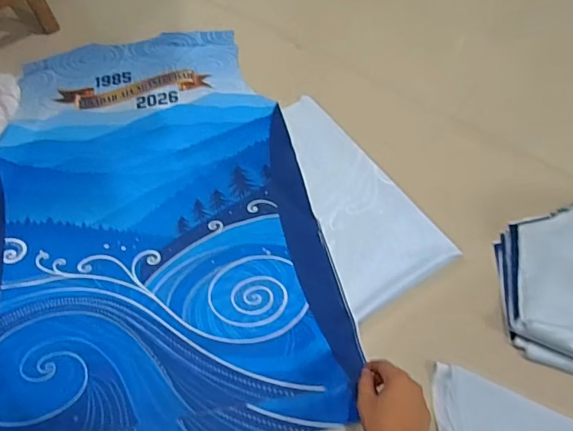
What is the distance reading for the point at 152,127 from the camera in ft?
3.106

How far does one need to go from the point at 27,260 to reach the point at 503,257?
80.3 cm

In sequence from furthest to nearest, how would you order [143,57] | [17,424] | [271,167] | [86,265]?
[143,57] → [271,167] → [86,265] → [17,424]

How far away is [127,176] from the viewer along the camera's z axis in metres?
0.872

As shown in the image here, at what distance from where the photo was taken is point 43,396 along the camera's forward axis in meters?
0.655

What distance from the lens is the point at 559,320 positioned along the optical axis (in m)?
0.707

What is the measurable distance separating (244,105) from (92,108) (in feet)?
1.086

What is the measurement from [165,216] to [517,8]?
1.081 meters

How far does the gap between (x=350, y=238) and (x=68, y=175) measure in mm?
549

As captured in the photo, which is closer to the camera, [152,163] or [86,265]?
[86,265]

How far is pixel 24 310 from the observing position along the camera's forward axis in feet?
2.368

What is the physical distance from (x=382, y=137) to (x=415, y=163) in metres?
0.096

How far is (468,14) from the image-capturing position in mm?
1242

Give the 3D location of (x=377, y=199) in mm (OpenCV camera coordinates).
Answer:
(159, -29, 841)

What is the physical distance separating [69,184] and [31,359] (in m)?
0.328

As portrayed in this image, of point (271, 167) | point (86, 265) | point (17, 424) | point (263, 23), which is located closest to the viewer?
point (17, 424)

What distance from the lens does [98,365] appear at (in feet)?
2.235

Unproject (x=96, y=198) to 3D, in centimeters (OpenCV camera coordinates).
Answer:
(-35.7, -3.1, 83.8)

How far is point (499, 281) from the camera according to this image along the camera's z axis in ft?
2.539

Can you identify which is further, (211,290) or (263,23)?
(263,23)

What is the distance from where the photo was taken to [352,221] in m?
0.821

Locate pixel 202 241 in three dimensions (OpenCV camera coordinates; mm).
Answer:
(-148, 44, 795)

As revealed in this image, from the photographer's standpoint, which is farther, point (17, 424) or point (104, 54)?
point (104, 54)
